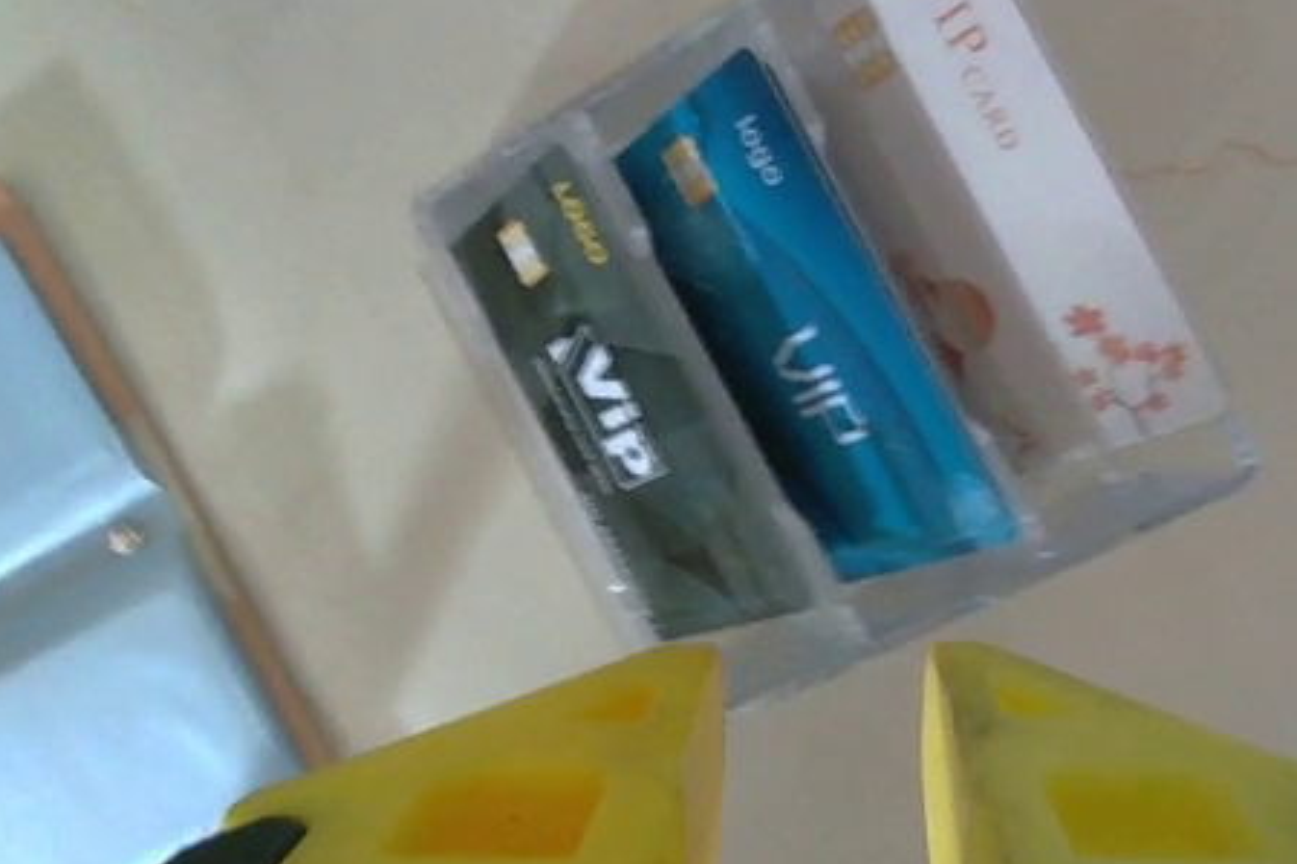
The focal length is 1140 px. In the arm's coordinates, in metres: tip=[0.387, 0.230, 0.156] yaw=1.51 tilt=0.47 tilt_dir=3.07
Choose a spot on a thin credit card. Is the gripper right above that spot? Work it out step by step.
Thin credit card: pixel (824, 365)
Spot straight below the gripper: (817, 490)
Offset right in the picture ≈ 0.001 m
Offset up in the picture ≈ 0.022 m
Picture right, in the arm's axes = (cos(yaw), sin(yaw)) = (cos(1.51), sin(1.51)) = (0.061, 0.998)
Picture up, in the arm's axes = (-sin(yaw), cos(yaw)) = (-0.998, 0.061)
Move = offset right × picture right + offset up × picture up = 0.001 × (0.061, 0.998) + 0.022 × (-0.998, 0.061) = (-0.022, 0.002) m
Target = tip + move = (0.387, 0.230) + (-0.022, 0.002) = (0.365, 0.232) m
Distance to move = √((-0.022)² + 0.002²) = 0.022 m
Lined up (within 0.02 m)? 0.022 ≥ 0.02, so no
